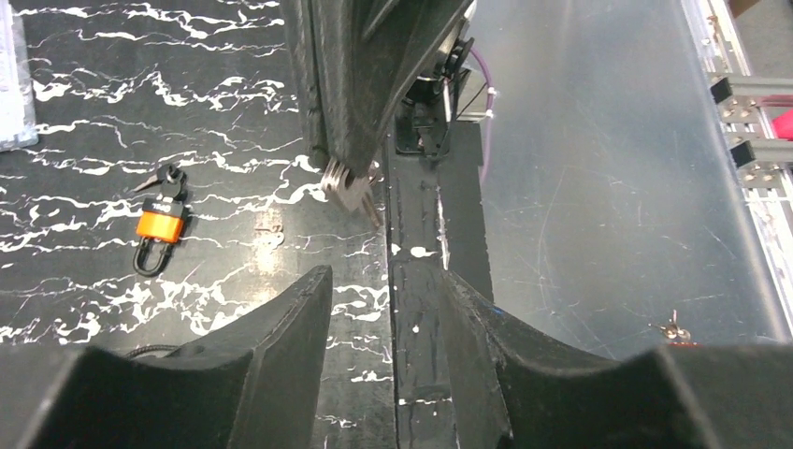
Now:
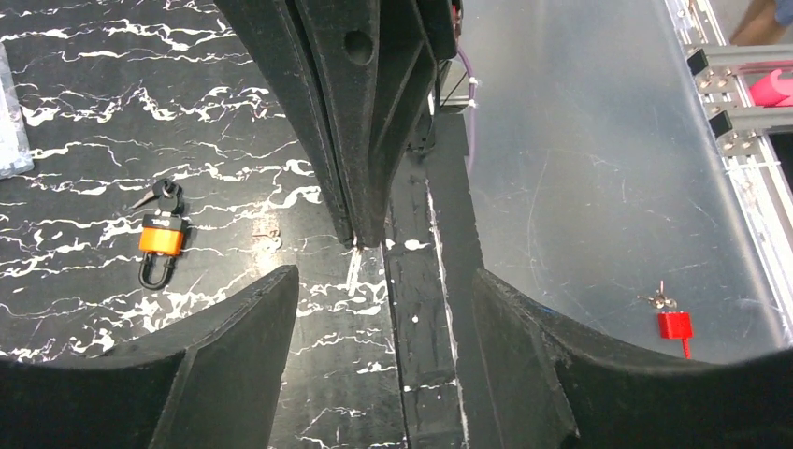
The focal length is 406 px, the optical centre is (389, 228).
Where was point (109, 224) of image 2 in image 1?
[109, 205]
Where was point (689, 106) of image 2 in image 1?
[711, 134]
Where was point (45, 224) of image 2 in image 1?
[42, 201]
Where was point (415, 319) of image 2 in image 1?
[416, 329]
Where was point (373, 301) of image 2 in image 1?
[373, 307]
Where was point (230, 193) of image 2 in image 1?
[235, 184]
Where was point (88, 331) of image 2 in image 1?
[74, 314]
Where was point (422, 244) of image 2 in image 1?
[428, 252]
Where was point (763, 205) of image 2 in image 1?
[783, 240]
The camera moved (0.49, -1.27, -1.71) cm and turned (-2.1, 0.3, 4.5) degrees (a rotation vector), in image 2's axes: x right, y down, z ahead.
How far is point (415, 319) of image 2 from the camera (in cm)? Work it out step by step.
Match in image 1: (416, 329)
Lens distortion: small
Corrected for the turn = (416, 329) rotated by (2.1, -0.3, -4.5) degrees = (421, 311)
Disparity in y = 311 - 319 = -8 px, too small to triangulate
Depth: about 47.9 cm
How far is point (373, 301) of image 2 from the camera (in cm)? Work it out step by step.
Match in image 1: (373, 307)
Lens distortion: small
Corrected for the turn = (373, 307) rotated by (2.1, -0.3, -4.5) degrees = (377, 293)
Disparity in y = 293 - 301 = -8 px, too small to triangulate
Depth: about 47.9 cm
